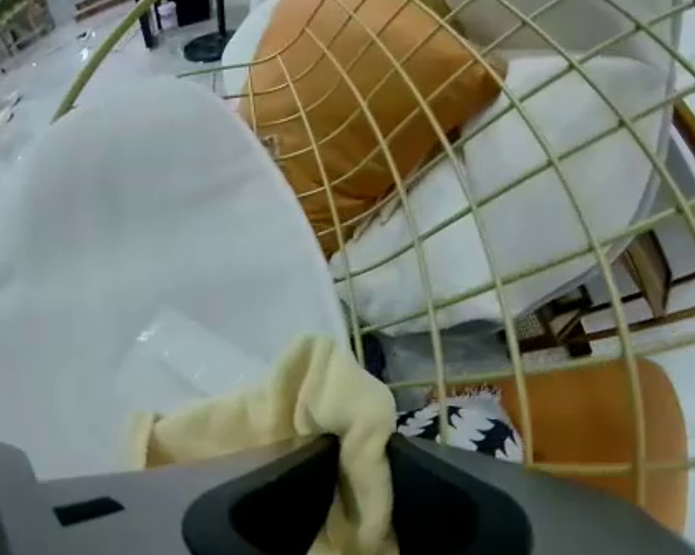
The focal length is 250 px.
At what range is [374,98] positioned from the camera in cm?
33.7

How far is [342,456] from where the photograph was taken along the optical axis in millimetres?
89

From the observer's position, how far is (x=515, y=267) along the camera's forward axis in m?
0.27

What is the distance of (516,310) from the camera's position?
29.4cm

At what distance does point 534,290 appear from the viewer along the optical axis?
0.871 feet

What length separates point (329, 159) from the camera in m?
0.43

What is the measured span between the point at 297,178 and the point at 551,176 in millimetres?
402

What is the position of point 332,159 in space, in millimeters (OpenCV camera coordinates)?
(-27, -206, 426)

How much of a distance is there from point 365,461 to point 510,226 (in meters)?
0.30

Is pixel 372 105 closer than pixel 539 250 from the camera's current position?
No

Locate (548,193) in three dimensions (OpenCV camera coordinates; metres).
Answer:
(0.210, -0.097, 0.218)

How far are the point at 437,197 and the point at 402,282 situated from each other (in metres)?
0.18

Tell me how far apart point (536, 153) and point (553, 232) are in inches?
3.49

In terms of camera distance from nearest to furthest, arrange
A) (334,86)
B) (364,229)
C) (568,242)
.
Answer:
1. (568,242)
2. (334,86)
3. (364,229)

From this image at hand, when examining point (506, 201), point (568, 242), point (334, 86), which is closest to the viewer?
point (568, 242)

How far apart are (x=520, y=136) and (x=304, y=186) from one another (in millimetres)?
364

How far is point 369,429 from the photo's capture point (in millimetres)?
91

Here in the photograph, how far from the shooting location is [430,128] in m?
0.34

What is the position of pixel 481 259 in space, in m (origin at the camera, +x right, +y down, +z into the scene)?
(0.182, -0.029, 0.316)

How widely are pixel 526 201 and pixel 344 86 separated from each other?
0.30 metres

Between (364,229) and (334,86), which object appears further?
(364,229)

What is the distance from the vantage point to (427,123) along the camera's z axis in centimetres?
33.5

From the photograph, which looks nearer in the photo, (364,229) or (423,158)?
(423,158)
